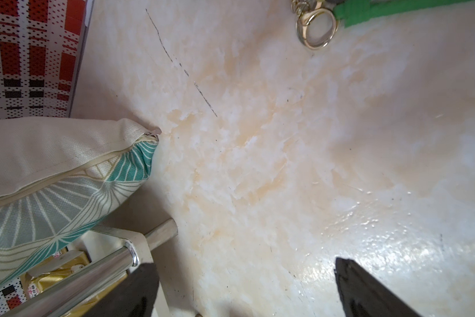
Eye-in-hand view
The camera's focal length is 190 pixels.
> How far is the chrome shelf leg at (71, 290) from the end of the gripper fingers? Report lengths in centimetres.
21.8 cm
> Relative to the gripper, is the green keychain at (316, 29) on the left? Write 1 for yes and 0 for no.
0
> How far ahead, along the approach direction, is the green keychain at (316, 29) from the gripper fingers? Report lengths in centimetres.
9.9 cm
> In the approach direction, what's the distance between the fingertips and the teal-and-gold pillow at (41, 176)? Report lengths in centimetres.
10.4 cm
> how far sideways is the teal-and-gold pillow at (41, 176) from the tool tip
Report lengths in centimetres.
20.4 cm to the left
